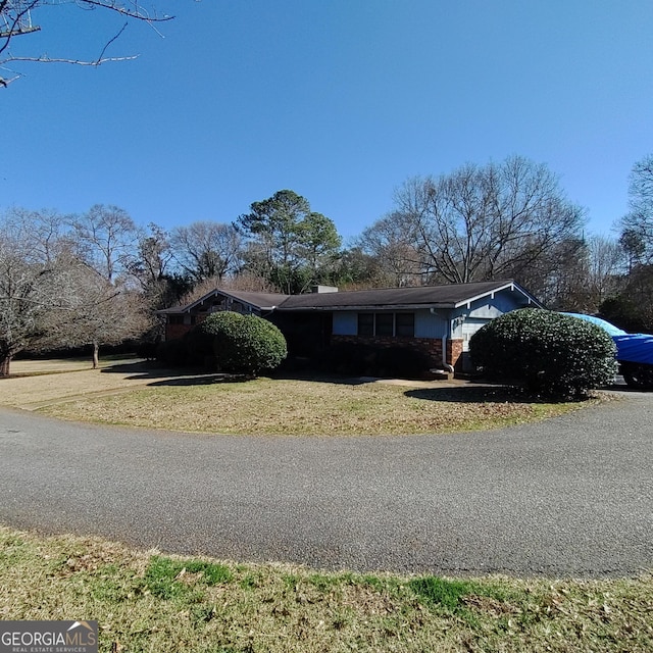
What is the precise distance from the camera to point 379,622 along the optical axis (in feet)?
7.79

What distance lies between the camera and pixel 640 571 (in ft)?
9.47

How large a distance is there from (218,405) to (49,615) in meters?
7.55

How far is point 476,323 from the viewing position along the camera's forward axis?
50.4ft

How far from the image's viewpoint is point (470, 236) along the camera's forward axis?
3388 centimetres

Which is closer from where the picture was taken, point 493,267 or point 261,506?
point 261,506

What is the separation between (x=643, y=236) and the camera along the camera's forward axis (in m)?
25.2

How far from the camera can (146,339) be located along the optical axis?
30594 millimetres

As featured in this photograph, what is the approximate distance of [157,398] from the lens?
36.7 feet

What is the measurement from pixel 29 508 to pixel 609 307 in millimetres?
28528

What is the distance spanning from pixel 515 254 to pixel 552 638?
1352 inches

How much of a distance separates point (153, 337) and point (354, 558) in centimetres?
3041

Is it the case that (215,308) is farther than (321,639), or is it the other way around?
(215,308)

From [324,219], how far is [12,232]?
85.5 feet

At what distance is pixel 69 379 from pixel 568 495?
1882 centimetres

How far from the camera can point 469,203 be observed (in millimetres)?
33438

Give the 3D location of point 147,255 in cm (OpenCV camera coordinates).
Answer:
(-1670, -661, 3772)

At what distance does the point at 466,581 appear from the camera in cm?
280

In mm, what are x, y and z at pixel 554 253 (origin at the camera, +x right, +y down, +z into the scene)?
(17386, -5562, 30844)

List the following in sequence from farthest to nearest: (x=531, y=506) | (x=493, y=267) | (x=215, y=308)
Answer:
(x=493, y=267), (x=215, y=308), (x=531, y=506)

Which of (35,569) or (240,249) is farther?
(240,249)

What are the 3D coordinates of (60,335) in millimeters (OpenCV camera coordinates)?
(-13715, 448, 20875)

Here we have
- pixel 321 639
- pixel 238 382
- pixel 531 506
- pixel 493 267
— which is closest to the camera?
pixel 321 639
